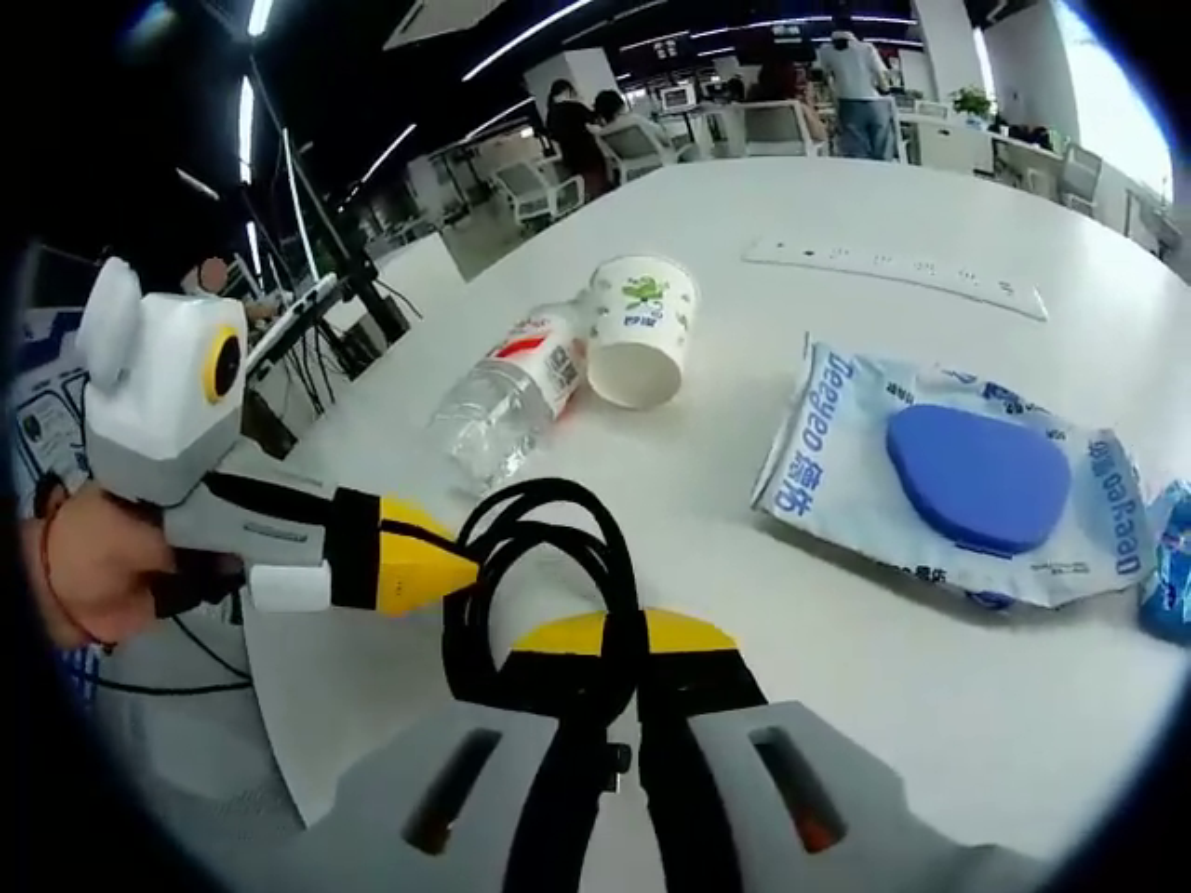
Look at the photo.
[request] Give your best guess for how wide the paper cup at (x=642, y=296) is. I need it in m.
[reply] Around 0.055 meters.
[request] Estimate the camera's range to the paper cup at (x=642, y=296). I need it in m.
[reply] Around 0.211 meters.
